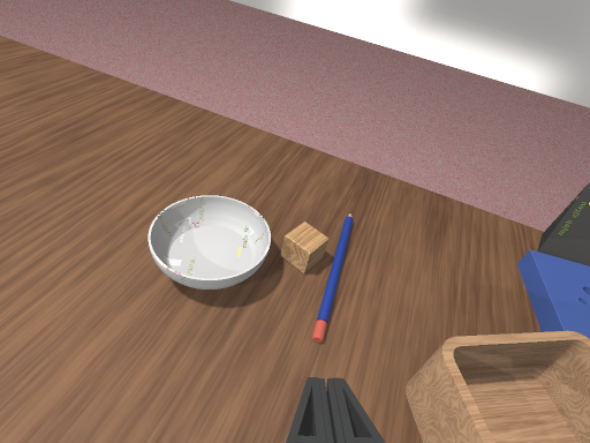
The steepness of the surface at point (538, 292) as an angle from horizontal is 90 deg.
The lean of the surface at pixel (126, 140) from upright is 90 deg.
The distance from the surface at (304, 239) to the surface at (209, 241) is 8 cm.
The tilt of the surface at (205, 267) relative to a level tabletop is 0 deg.
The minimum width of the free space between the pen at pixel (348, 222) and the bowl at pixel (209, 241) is 5 cm.
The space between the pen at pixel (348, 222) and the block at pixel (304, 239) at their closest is 1 cm.
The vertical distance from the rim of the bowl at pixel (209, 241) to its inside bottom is 2 cm.
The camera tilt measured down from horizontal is 41 deg.
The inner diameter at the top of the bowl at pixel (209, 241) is 8 cm.
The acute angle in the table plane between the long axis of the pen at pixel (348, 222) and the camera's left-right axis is 74 deg.
